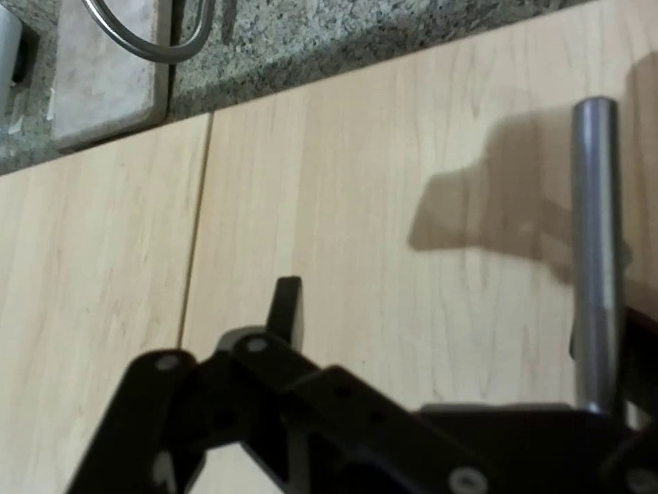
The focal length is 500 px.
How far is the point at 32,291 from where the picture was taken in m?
0.403

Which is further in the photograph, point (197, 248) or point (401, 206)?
point (197, 248)

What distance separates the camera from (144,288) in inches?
12.07

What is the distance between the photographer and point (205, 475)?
24.7 cm

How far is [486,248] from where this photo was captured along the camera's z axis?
177 mm

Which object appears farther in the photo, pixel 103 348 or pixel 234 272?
pixel 103 348

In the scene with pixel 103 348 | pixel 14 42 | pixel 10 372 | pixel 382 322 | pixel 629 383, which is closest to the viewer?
pixel 629 383

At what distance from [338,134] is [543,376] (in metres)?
0.137

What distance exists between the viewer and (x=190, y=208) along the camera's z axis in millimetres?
293

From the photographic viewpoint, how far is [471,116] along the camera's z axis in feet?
0.630

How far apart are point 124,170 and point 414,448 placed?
32.4cm

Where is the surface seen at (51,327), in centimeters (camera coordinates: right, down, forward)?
(-20.0, 5.8, 37.0)

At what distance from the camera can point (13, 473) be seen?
1.194 ft

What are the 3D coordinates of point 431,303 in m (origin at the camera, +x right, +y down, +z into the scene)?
(0.038, 0.021, 0.186)

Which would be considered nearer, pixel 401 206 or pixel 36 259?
pixel 401 206

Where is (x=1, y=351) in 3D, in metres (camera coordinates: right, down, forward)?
(-0.265, 0.085, 0.417)

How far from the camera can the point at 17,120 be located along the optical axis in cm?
137.3

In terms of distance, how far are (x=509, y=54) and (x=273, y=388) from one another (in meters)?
0.155

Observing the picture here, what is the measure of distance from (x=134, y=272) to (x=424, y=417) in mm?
262

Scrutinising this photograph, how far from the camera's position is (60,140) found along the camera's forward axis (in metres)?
1.100

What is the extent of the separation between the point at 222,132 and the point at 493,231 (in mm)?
174

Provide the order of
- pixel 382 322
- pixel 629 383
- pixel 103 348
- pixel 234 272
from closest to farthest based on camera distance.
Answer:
pixel 629 383, pixel 382 322, pixel 234 272, pixel 103 348

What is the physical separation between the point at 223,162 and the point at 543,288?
186 mm
